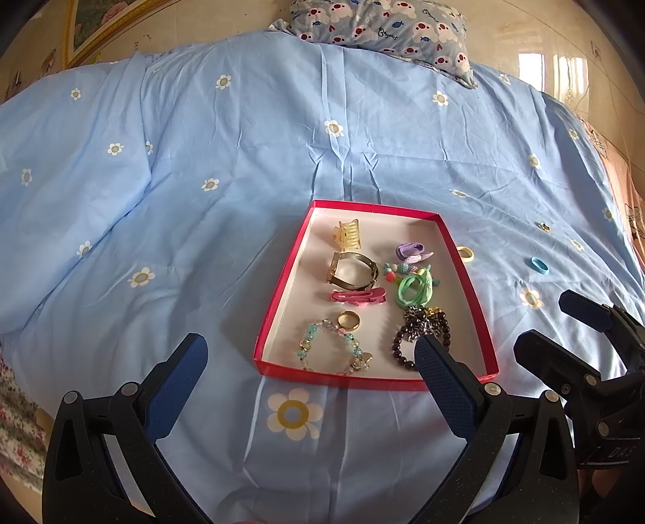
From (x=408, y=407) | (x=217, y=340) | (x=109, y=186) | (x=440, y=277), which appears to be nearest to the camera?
(x=408, y=407)

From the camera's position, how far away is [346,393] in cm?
18.4

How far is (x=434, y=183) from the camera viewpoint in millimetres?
499

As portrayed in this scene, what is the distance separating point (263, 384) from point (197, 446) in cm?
8.8

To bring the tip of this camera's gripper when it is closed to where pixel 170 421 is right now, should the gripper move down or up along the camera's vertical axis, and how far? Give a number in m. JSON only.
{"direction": "down", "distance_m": 0.020}

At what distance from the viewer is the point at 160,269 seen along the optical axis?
1.137 ft

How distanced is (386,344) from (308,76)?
0.606 m

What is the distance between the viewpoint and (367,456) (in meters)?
0.139

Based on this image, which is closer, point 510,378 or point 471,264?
point 510,378

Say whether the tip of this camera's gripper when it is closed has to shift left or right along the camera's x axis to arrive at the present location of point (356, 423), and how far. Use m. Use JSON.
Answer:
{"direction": "right", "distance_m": 0.035}

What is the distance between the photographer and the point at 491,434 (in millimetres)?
43

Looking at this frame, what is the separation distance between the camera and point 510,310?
0.226 m

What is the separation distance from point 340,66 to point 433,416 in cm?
71.1

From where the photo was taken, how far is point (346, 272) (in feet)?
0.984

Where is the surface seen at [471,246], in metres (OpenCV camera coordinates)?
(0.255, -0.030, 0.337)

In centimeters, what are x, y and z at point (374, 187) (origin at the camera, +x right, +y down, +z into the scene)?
(13.0, -16.0, 48.5)

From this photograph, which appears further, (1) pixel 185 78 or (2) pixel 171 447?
(1) pixel 185 78

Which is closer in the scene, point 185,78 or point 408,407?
point 408,407

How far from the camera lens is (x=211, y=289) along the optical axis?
0.297 metres

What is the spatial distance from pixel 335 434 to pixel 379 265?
0.209m

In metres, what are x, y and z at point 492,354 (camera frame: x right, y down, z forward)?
(0.163, 0.081, 0.170)

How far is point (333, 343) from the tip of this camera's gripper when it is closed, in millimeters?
101

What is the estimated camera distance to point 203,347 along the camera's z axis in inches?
3.84

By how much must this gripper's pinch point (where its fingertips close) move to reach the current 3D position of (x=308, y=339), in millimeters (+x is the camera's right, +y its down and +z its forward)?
(-2, 34, 94)

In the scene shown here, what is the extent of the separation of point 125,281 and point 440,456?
1.517 feet

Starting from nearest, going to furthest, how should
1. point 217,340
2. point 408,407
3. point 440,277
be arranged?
point 408,407 → point 217,340 → point 440,277

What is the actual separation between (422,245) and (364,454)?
0.268 m
